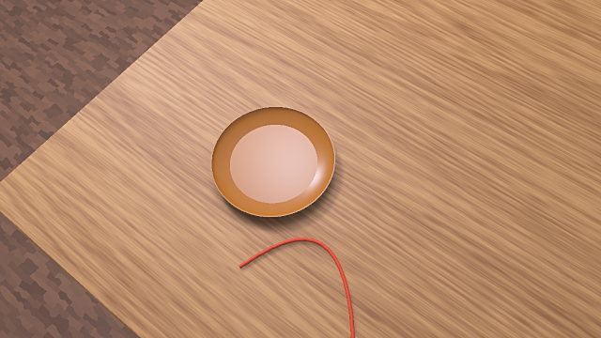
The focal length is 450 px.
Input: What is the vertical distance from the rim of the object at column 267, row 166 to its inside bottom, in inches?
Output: approximately 0.4 in
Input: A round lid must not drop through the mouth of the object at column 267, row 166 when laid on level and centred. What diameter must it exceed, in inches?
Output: approximately 5.5 in
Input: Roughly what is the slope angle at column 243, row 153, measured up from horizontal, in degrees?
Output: approximately 0°
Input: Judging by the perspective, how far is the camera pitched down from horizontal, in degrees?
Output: approximately 64°
